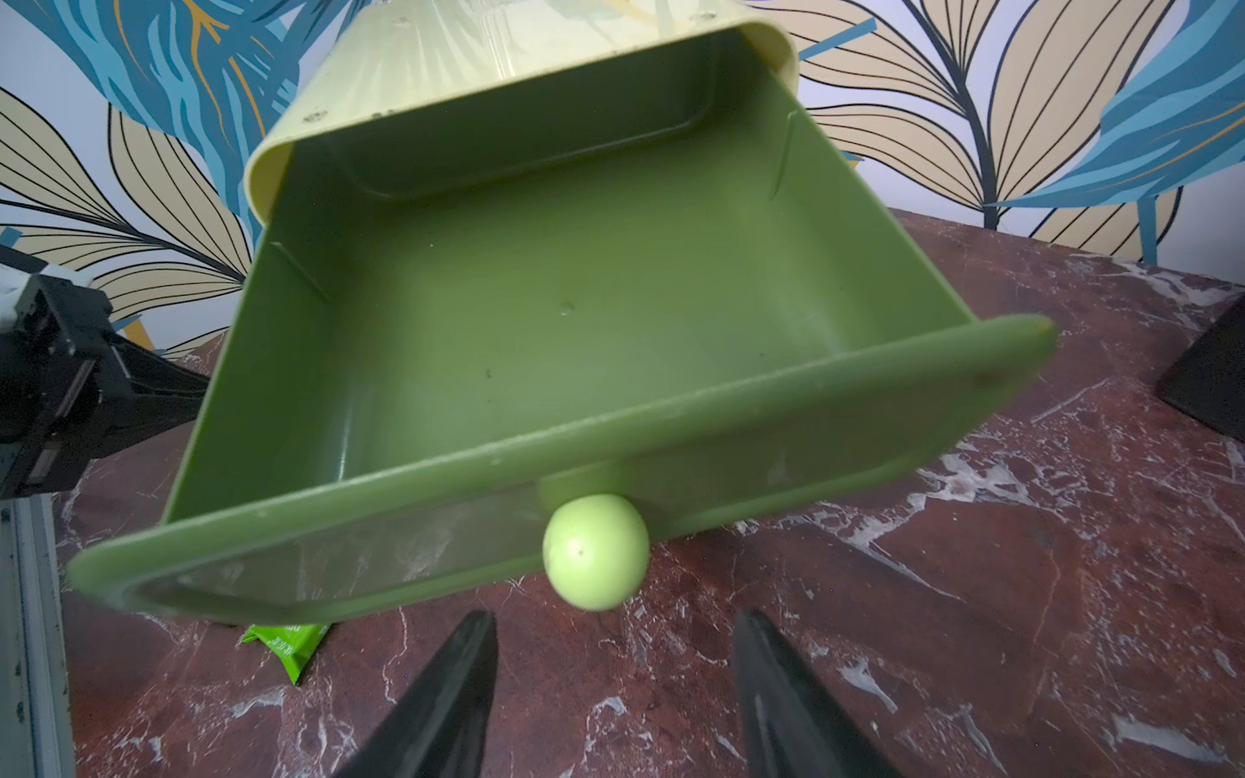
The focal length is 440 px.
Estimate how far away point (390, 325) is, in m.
0.183
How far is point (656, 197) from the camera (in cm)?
19.9
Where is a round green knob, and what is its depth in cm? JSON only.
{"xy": [594, 533], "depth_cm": 8.6}
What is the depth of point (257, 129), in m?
0.505
